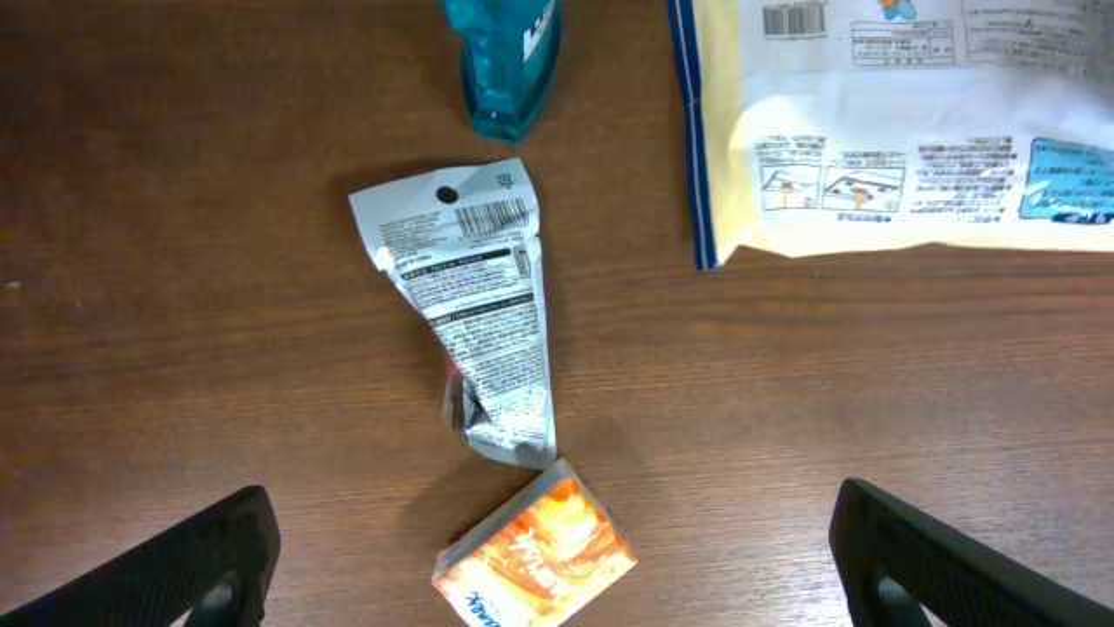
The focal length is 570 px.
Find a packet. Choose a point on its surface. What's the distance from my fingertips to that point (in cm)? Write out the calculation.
Where the fingertips would meet: at (552, 514), depth ≈ 9.5 cm
Packet: at (449, 220), depth ≈ 24.0 cm
Ahead = object depth − fingertip depth = 24.0 − 9.5 = 14.5 cm
Right of the fingertips ≈ -4.5 cm
Down from the fingertips ≈ -7.4 cm
Straight-line distance = √(ahead² + right² + down²) = √(14.5² + (-4.5)² + (-7.4)²) = 16.9 cm
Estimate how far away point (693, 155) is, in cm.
25.9
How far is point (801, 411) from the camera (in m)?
0.275
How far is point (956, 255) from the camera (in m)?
0.280
